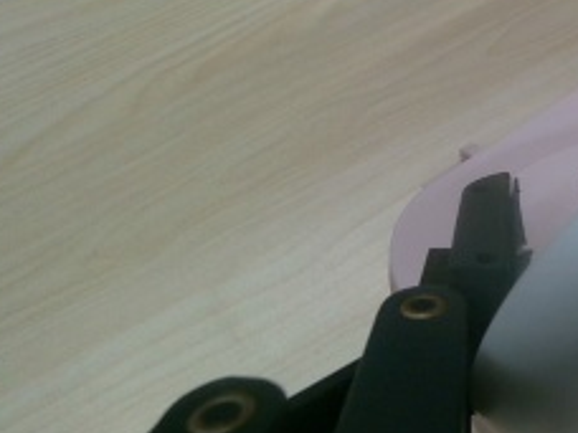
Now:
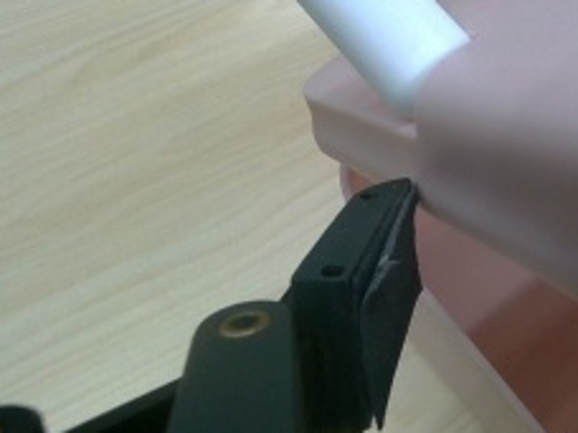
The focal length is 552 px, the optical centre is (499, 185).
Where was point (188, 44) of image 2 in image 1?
[243, 61]
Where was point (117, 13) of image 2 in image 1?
[172, 29]
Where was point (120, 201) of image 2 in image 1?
[185, 232]
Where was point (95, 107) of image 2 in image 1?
[156, 133]
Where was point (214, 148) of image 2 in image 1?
[272, 176]
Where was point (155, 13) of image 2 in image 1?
[209, 28]
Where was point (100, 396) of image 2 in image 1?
hidden
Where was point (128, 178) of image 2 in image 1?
[191, 208]
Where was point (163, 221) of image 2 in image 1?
[227, 253]
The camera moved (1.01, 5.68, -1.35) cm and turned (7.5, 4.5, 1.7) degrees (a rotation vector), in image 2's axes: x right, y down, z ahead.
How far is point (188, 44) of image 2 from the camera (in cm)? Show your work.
Match in image 1: (243, 61)
Lens distortion: small
With the camera's turn undone = (243, 61) rotated by (-7.5, -4.5, -1.7) degrees = (191, 140)
Disparity in y = 140 − 44 = 96 px
Pixels from centre = 140 − 185 = -45 px
Depth = (focal length × move down − pixels from centre × move ahead) ÷ disparity = (552 × 5.68 − (-45) × (-1.35)) ÷ 96 = (3135.36 − 60.75) ÷ 96 = 3074.61 ÷ 96 = 32.0 cm
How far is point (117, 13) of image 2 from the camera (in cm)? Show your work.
Match in image 1: (172, 29)
Lens distortion: small
With the camera's turn undone = (172, 29) rotated by (-7.5, -4.5, -1.7) degrees = (117, 109)
Disparity in y = 109 − 13 = 96 px
Pixels from centre = 109 − 185 = -76 px
Depth = (focal length × move down − pixels from centre × move ahead) ÷ disparity = (552 × 5.68 − (-76) × (-1.35)) ÷ 96 = (3135.36 − 102.6) ÷ 96 = 3032.76 ÷ 96 = 31.6 cm
